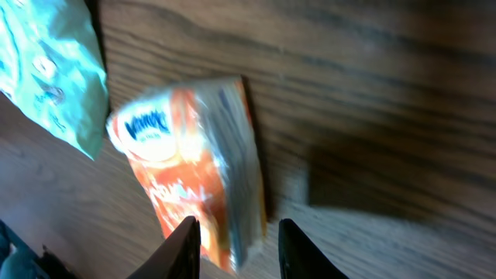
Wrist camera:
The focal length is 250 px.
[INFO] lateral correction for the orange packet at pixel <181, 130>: Left.
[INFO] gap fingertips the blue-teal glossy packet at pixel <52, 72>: 12.5 centimetres.
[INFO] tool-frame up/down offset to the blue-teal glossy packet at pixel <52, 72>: Up 4.9 centimetres.
